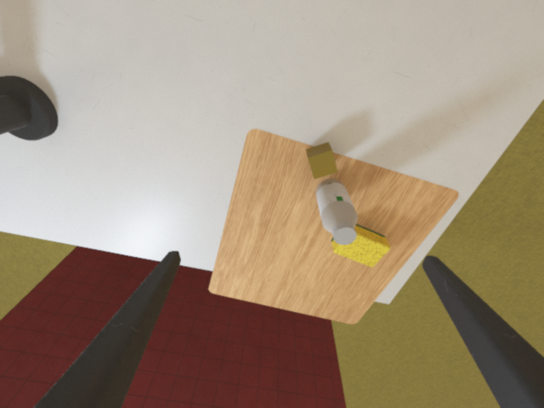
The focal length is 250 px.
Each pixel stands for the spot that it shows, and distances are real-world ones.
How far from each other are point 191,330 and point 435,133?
80.8 cm

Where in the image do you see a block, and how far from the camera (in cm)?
(321,160), 37.4 cm

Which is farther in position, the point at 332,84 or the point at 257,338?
the point at 257,338

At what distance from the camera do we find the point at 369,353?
2204mm

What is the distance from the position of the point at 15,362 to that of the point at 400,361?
2613 millimetres

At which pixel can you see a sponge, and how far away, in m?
(364, 246), 0.459 m

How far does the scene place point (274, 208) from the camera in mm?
466

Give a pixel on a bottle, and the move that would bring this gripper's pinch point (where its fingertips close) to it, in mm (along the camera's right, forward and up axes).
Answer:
(337,211), offset (78, 242, 14)

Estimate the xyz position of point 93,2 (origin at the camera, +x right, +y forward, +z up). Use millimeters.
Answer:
(-222, 316, 251)

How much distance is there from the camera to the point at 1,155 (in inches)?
16.97

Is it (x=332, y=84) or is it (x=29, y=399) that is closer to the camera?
(x=332, y=84)

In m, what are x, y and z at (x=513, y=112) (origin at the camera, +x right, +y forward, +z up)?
(0.347, 0.364, 0.131)

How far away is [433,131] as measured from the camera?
15.05 inches

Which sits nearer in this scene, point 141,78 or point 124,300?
point 141,78

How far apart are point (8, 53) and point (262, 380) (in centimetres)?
85.8

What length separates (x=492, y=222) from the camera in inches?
56.82

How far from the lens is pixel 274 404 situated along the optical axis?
0.67 meters

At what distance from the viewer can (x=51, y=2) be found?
0.32 m

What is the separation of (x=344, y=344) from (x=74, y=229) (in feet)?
7.34

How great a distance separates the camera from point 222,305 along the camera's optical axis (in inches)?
34.56
